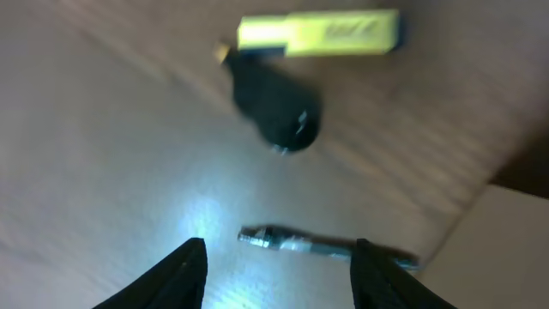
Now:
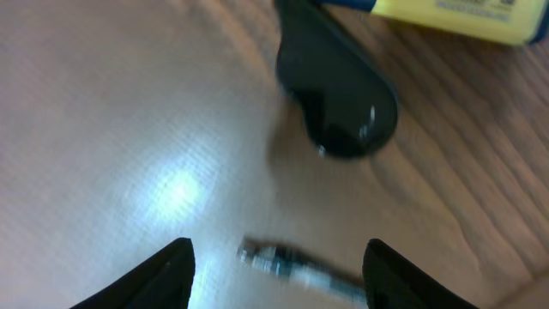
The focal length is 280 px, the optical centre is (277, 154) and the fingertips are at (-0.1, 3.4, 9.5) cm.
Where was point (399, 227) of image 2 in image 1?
[352, 193]
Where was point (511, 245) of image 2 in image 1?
[438, 189]
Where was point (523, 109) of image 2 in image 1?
[412, 90]
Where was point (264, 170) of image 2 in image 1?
[246, 174]
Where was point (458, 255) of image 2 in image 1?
[402, 205]
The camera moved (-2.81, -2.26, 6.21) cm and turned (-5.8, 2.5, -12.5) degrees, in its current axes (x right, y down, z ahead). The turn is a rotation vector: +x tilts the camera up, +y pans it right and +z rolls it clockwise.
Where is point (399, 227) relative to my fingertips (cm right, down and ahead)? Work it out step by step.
In image 1: (352, 193)
Lens distortion: small
Without the rotation = (352, 193) rotated by (5.8, -2.5, 12.5) degrees = (331, 178)
Disparity in x = 331 - 399 = -68 px
Pixels from centre = 331 - 277 = 54 px
Depth = (focal length · move right - pixels from centre · move ahead) / disparity = (280 · (-2.81) - 54 · 6.21) / (-68) = (-786.8 - 335.34) / (-68) = -1122.14 / (-68) = 16.5 cm
Right of the camera = (x - centre x) · depth / focal length = (399 - 277) · 16.5 / 280 = 7.2 cm
Down from the camera = (y - centre y) · depth / focal length = (227 - 154) · 16.5 / 280 = 4.3 cm
From the fingertips = (right, down, depth) - fingertips = (7.2, 4.3, 16.5) - (-0.1, 3.4, 9.5) = (7.3, 0.9, 7.0) cm
Is that point where the fingertips would close? no
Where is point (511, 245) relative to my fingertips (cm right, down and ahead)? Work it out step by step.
In image 1: (438, 189)
Lens distortion: small
Without the rotation = (438, 189) rotated by (5.8, -2.5, 12.5) degrees = (412, 192)
Disparity in x = 412 - 511 = -99 px
Pixels from centre = 412 - 277 = 135 px
Depth = (focal length · move right - pixels from centre · move ahead) / disparity = (280 · (-2.81) - 135 · 6.21) / (-99) = (-786.8 - 838.35) / (-99) = -1625.15 / (-99) = 16.4 cm
Right of the camera ≈ 14.0 cm
Down from the camera ≈ 5.4 cm
From the fingertips = (right, down, depth) - fingertips = (14.0, 5.4, 16.4) - (-0.1, 3.4, 9.5) = (14.1, 2.0, 6.9) cm
Is that point where the fingertips would close? no
